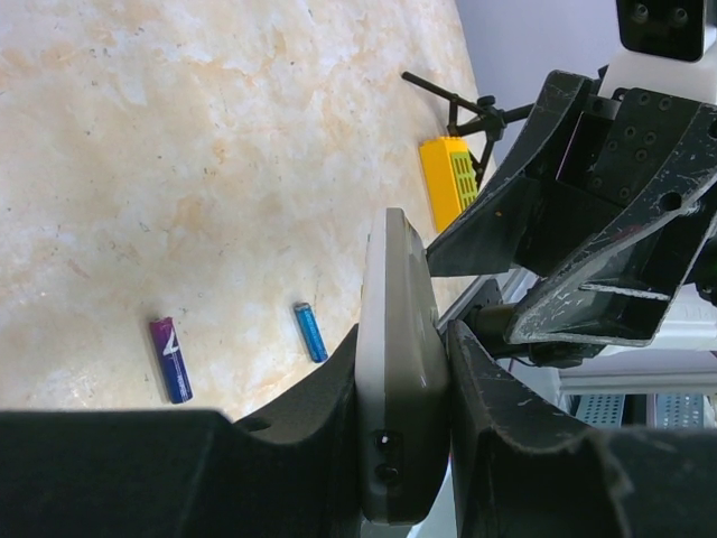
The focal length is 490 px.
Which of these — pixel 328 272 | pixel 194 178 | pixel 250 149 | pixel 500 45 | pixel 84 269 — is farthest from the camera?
pixel 500 45

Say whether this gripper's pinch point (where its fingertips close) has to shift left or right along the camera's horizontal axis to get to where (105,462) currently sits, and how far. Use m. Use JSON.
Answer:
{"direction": "left", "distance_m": 0.034}

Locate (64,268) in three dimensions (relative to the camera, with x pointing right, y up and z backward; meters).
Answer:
(-0.128, 0.000, -0.226)

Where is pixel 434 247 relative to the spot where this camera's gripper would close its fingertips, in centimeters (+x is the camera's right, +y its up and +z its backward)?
(1.7, 2.9, -6.1)

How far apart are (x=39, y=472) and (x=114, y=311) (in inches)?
8.90

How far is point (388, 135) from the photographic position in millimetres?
473

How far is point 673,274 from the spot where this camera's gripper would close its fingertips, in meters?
0.122

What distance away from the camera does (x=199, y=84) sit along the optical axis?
0.978 feet

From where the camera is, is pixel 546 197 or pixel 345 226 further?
pixel 345 226

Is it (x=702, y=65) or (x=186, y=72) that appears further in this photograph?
(x=186, y=72)

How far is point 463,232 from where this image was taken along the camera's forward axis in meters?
0.213

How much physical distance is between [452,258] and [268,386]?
6.13 inches

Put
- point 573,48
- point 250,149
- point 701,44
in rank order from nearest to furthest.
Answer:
point 701,44 < point 250,149 < point 573,48

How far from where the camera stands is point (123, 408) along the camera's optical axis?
9.34 inches

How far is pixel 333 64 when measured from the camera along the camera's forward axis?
41.2 cm

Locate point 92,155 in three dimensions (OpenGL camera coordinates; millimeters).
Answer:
(-124, 54, -242)

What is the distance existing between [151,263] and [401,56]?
1.232 feet

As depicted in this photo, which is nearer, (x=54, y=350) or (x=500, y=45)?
(x=54, y=350)

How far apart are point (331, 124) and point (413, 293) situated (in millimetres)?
304

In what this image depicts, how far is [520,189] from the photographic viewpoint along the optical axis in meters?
0.222

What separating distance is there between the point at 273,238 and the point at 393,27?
1.031ft

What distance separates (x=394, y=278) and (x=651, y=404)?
90.3 centimetres

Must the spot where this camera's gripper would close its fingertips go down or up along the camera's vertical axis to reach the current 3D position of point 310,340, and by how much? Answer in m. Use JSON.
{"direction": "down", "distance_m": 0.029}

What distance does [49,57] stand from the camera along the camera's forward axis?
0.233 m

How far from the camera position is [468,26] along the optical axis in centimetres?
72.4

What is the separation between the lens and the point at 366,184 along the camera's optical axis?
16.88 inches

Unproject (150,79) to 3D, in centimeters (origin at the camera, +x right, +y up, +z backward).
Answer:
(-11.1, 10.2, -27.2)
